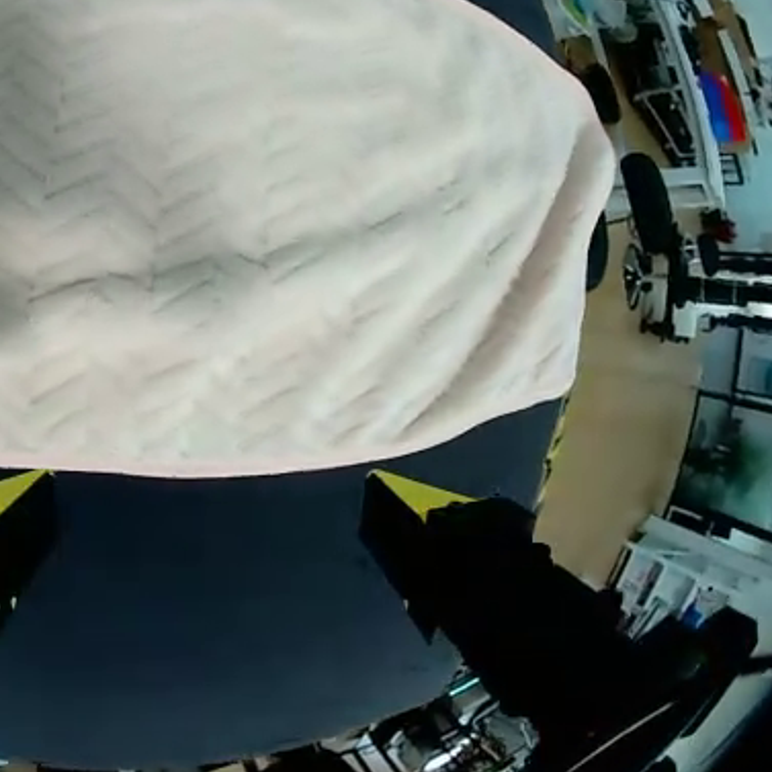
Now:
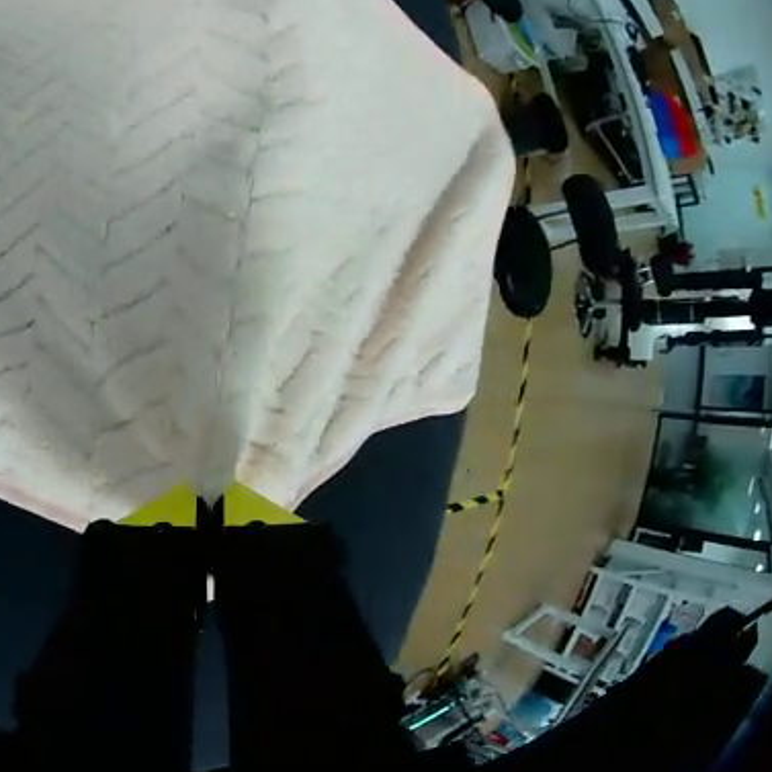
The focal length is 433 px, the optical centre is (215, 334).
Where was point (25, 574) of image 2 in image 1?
[171, 588]
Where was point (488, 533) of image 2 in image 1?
hidden
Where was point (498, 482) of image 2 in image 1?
hidden
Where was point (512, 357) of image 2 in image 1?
hidden
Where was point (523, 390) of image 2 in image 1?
hidden
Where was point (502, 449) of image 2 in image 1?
hidden
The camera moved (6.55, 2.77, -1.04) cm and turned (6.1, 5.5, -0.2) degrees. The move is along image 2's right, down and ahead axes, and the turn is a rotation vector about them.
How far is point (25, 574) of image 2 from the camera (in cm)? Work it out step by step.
In image 1: (171, 588)
Lens distortion: too large to triangulate
Depth by eye: about 20.8 cm
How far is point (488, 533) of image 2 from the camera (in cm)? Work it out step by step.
In image 1: hidden, so can't triangulate
Depth by eye: about 137.6 cm
